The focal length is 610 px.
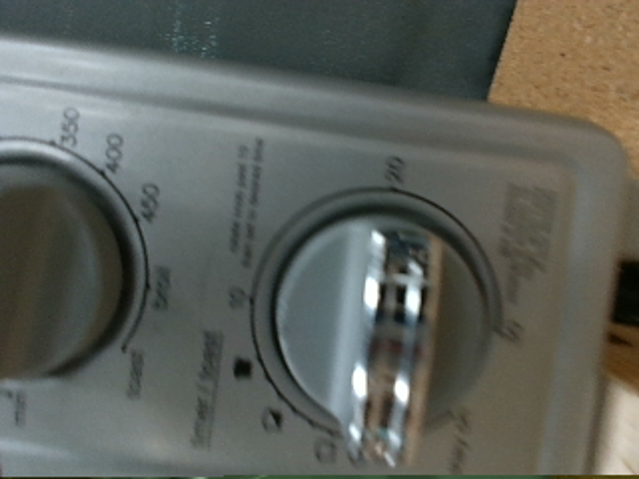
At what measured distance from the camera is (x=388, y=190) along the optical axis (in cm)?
10.4

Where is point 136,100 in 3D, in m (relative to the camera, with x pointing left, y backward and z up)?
(0.032, -0.101, 0.023)

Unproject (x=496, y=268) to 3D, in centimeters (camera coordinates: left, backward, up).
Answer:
(-2.9, -10.7, -0.5)

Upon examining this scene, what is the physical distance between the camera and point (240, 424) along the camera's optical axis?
10.6 cm

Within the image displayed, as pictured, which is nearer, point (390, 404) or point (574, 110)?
point (390, 404)

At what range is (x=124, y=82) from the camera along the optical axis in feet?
0.332

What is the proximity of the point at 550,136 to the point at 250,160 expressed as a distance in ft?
0.170

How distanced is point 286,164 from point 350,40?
0.900 ft

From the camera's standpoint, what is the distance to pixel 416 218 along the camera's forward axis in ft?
0.343

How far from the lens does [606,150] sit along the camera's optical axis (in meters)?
0.108

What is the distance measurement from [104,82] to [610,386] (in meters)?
0.104

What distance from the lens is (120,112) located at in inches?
3.99

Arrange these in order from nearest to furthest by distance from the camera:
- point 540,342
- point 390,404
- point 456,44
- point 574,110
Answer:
point 390,404
point 540,342
point 574,110
point 456,44

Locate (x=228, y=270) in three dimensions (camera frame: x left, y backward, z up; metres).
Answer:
(0.017, -0.104, -0.005)

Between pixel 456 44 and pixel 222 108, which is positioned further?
pixel 456 44

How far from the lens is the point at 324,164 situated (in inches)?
4.06

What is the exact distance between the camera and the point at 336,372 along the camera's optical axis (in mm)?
99

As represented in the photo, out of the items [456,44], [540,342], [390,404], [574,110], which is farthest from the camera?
[456,44]

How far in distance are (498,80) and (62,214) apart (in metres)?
0.296

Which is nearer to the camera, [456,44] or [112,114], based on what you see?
[112,114]

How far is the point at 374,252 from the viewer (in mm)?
89

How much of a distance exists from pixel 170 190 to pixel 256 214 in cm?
1.5
